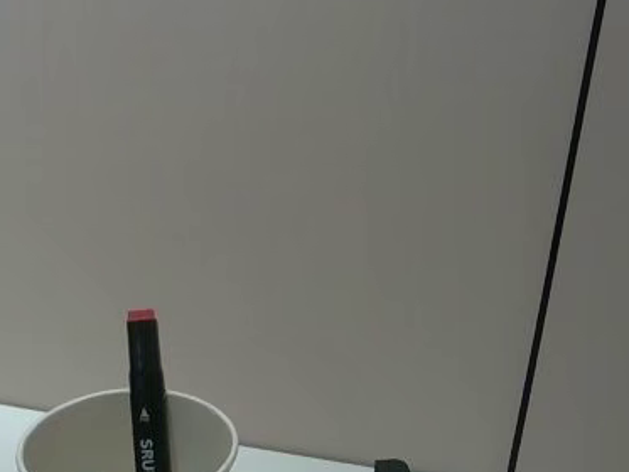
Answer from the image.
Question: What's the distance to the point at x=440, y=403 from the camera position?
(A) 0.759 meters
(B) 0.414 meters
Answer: B

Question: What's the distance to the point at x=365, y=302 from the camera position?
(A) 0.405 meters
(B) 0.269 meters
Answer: A

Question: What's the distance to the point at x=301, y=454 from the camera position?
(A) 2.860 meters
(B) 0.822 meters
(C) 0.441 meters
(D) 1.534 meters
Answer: C

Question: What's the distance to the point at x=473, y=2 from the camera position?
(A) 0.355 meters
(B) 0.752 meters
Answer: A

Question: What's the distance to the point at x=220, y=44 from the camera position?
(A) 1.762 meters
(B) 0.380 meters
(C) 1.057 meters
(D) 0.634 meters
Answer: B

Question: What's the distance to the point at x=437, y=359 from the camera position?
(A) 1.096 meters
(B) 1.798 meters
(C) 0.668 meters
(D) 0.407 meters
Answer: D

